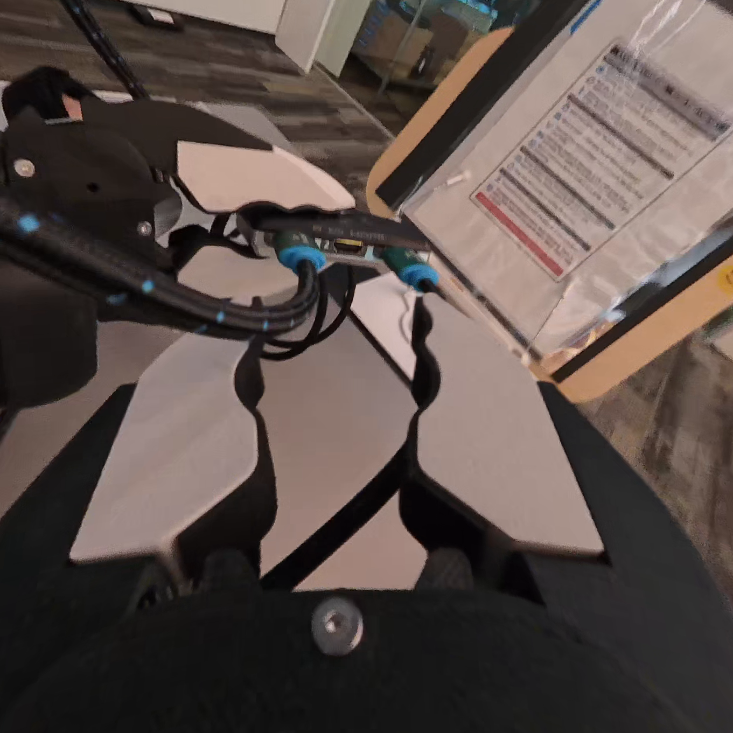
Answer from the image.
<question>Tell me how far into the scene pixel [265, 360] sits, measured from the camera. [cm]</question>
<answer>46.4</answer>
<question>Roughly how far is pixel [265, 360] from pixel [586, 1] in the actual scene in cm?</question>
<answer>45.7</answer>
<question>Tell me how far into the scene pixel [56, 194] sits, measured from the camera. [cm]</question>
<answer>14.4</answer>
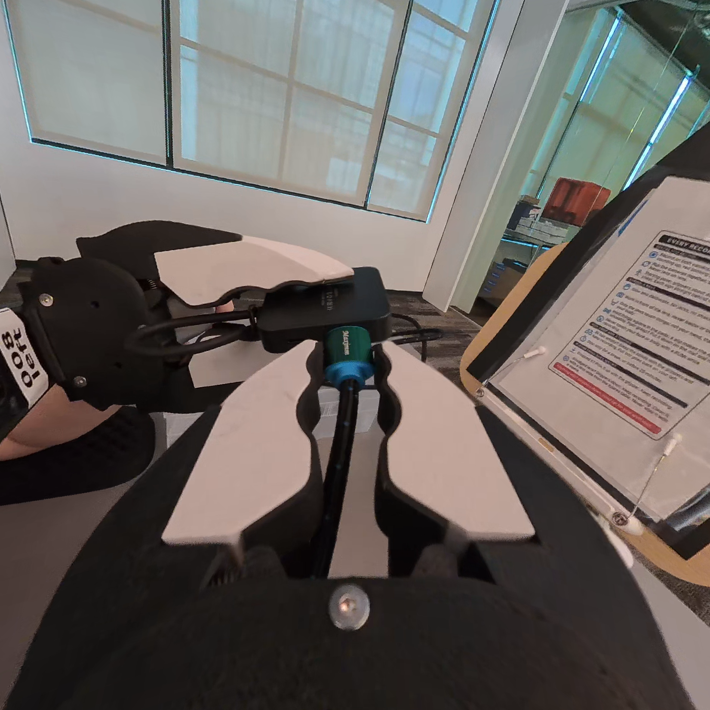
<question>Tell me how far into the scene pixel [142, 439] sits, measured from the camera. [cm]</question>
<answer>41.5</answer>
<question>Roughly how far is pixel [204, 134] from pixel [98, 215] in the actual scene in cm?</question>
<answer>88.0</answer>
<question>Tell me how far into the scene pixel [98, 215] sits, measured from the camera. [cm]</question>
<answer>230.0</answer>
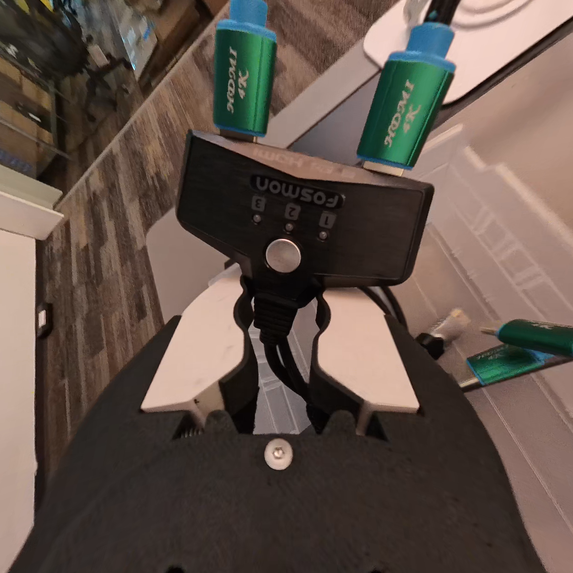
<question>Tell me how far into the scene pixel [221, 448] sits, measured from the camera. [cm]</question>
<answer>5.0</answer>
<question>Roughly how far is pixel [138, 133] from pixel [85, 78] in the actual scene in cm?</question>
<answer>130.0</answer>
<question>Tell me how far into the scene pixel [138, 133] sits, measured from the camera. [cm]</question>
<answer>203.9</answer>
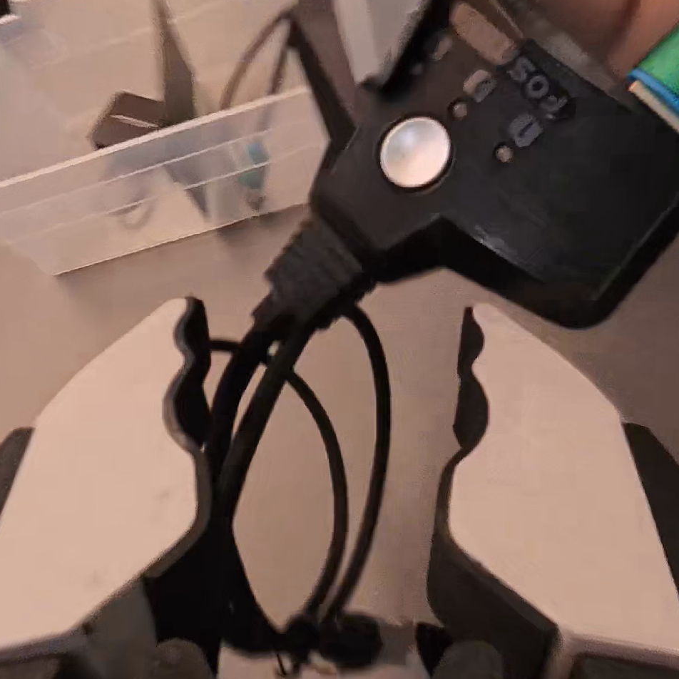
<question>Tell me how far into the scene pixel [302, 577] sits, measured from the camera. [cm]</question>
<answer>30.7</answer>
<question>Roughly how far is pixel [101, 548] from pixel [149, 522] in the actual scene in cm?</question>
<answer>0.6</answer>
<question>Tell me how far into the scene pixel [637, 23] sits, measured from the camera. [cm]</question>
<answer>34.8</answer>
